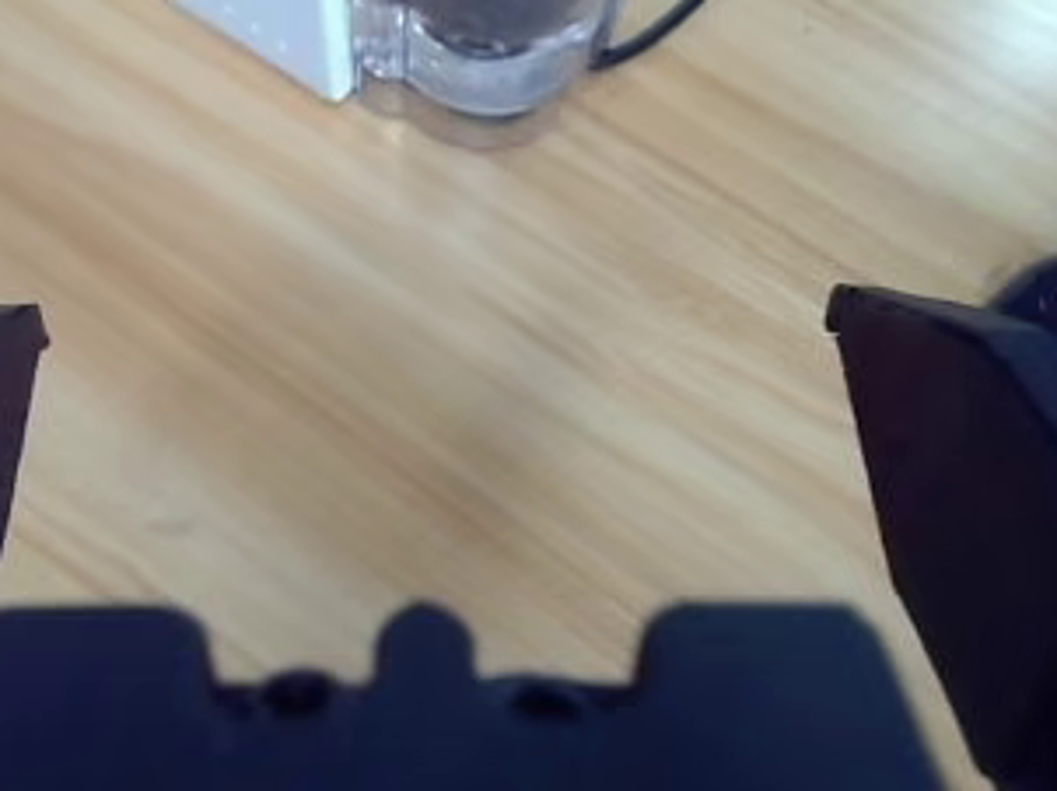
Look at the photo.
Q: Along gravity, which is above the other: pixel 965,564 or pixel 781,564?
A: Pixel 965,564
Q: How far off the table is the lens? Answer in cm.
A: 33.2 centimetres
